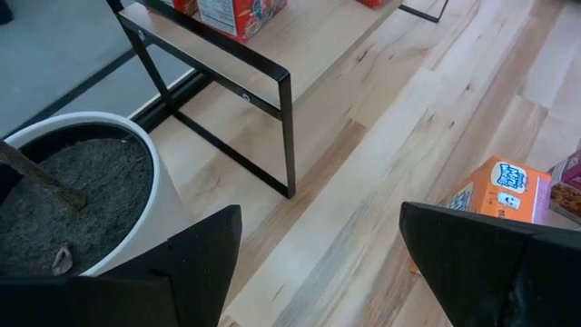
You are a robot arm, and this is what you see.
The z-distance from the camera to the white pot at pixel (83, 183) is 8.5 inches.
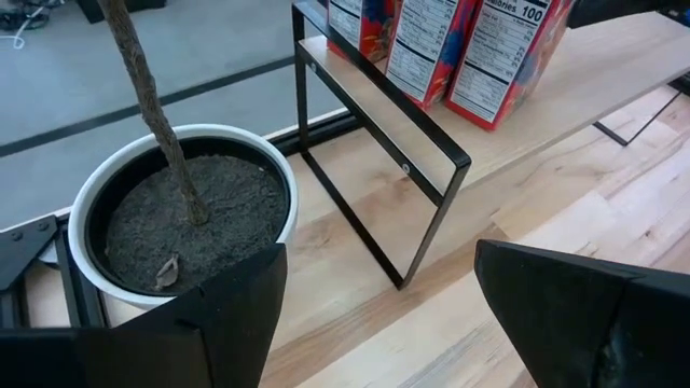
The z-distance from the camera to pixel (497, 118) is 9.7 inches.
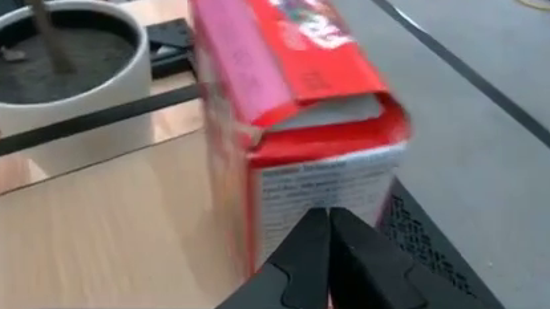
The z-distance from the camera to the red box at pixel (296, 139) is 4.0 inches.
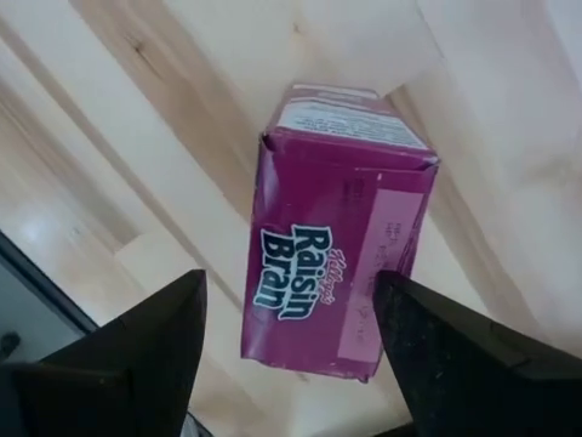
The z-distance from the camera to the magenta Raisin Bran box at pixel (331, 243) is 4.1 inches.
